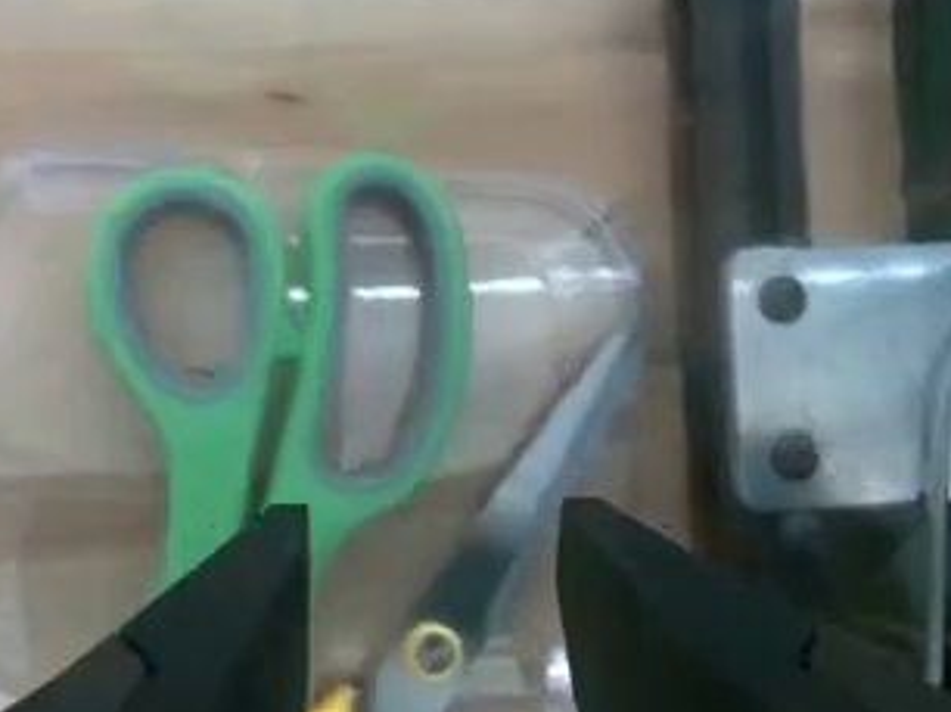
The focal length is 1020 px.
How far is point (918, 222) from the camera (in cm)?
21.9
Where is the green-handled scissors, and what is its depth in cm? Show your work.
Position in the image: (209, 408)
Endpoints: (127, 381), (468, 357)
Span in pixels = sqrt((468 - 127)^2 + (381 - 357)^2) = 342 px
Real span: about 7.1 cm
Distance = focal length * real span / span in pixels = 1020 * 7.1 / 342 = 21.2 cm
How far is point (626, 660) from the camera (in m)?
0.09
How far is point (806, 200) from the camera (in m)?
0.21
